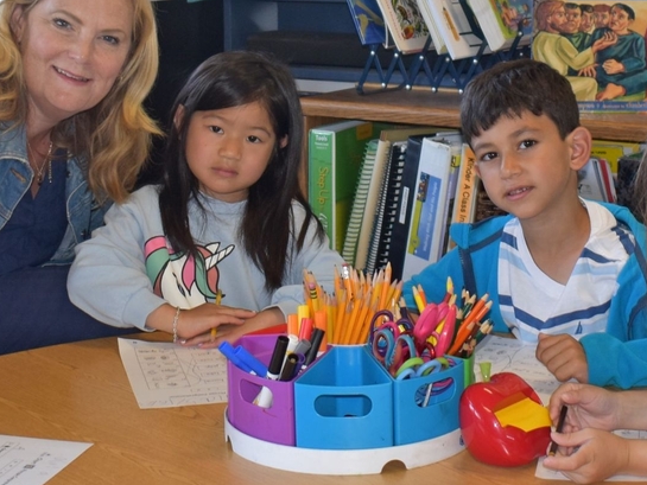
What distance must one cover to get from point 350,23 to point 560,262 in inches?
58.2

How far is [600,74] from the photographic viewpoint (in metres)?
2.53

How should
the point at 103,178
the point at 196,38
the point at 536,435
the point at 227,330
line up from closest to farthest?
1. the point at 536,435
2. the point at 227,330
3. the point at 103,178
4. the point at 196,38

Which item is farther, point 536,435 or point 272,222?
point 272,222

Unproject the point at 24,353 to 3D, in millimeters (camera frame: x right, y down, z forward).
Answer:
(-350, 131, 1626)

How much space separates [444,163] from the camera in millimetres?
2531

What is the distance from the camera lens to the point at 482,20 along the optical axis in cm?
264

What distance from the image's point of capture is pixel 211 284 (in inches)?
76.4

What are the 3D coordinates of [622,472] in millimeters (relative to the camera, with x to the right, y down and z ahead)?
(263, 203, 1253)

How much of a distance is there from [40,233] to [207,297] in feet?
1.05

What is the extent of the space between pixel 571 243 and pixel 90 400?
740 mm

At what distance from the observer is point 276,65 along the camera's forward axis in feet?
6.64

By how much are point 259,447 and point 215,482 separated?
0.06m

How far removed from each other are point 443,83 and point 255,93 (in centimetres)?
98

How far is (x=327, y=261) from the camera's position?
2.03 meters

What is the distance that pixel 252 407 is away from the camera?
1266mm

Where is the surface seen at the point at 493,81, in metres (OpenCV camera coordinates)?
(0.23, -0.22, 1.94)

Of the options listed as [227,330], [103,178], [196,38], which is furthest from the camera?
[196,38]

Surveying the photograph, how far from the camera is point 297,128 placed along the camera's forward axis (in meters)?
2.04

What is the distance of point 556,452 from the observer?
4.25 ft

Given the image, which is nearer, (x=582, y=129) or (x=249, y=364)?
(x=249, y=364)

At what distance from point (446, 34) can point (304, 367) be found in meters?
1.47
